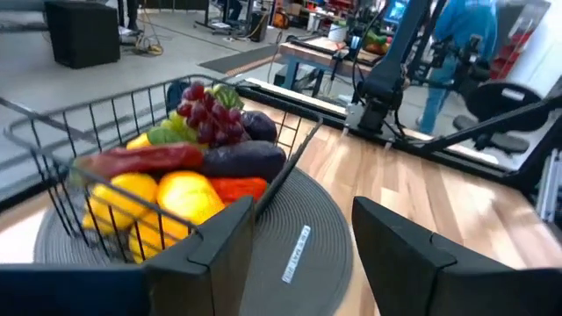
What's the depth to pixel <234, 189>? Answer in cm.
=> About 31.4 cm from the camera.
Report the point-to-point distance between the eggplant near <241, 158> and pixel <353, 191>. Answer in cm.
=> Roughly 24.9 cm.
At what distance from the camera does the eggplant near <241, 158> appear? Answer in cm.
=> Approximately 32.0 cm.
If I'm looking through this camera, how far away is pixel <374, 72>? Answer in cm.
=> It's roughly 66.5 cm from the lens.
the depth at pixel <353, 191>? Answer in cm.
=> I'd estimate 49.5 cm.
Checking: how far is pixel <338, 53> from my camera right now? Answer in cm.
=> Looks like 171.8 cm.
